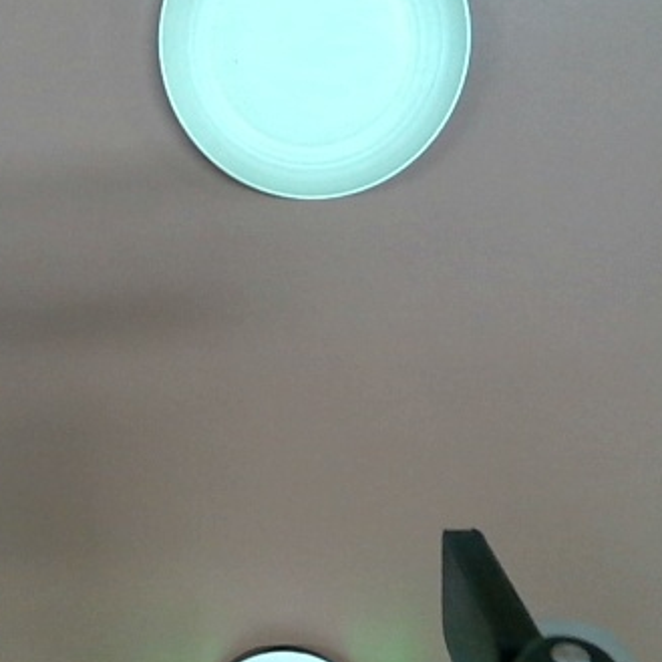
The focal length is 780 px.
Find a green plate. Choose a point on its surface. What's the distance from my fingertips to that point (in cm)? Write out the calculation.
Where the fingertips would meet: at (213, 544), depth ~ 16.4 cm
Green plate: at (312, 37), depth ~ 58.0 cm
Ahead = object depth - fingertip depth = 58.0 - 16.4 = 41.6 cm
Right of the fingertips ~ 4.7 cm
Down from the fingertips ~ -22.6 cm
Distance = sqrt(ahead**2 + right**2 + down**2) = sqrt(41.6**2 + 4.7**2 + (-22.6)**2) = 47.6 cm
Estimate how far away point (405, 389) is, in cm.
65.9
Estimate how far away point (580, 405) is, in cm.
66.3
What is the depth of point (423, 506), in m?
0.688
